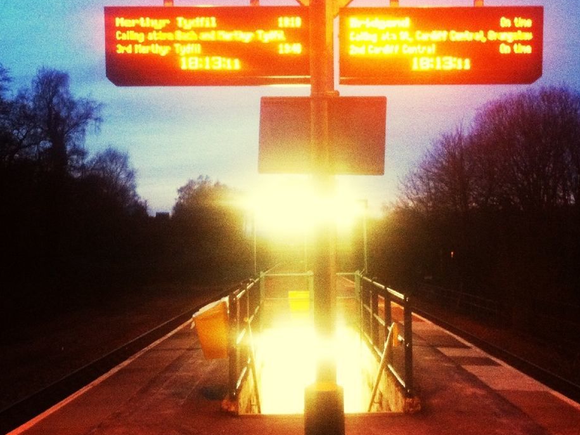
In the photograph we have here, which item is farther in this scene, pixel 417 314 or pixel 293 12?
pixel 417 314

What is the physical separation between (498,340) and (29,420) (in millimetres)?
14454

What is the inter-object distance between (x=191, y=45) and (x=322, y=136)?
158 centimetres

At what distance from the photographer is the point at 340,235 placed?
31.4 m

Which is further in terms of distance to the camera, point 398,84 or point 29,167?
point 29,167

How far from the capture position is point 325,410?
567cm

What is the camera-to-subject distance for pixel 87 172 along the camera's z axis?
183ft

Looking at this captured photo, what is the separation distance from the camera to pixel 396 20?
6468 millimetres

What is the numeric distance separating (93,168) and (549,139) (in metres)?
35.1

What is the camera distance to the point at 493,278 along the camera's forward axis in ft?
124

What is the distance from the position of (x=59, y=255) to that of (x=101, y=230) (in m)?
15.1

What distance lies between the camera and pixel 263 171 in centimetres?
630

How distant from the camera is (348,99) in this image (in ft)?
19.8

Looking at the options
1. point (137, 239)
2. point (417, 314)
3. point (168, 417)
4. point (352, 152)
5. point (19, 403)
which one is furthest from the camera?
point (137, 239)

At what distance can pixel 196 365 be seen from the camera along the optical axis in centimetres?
1342

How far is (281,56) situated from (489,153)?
36.5 meters

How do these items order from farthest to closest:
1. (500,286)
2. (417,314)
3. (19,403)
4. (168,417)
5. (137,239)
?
(137,239) > (500,286) > (417,314) > (19,403) > (168,417)

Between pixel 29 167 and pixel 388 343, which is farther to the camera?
pixel 29 167

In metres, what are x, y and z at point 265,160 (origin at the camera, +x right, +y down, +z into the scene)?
(-0.20, -0.47, 6.22)

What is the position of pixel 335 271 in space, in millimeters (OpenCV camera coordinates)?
(363, 430, 5982)

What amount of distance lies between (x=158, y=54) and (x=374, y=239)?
50756mm

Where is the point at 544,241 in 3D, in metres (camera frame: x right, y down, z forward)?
(12.70, 1.22, 37.07)

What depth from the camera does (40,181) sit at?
151 feet
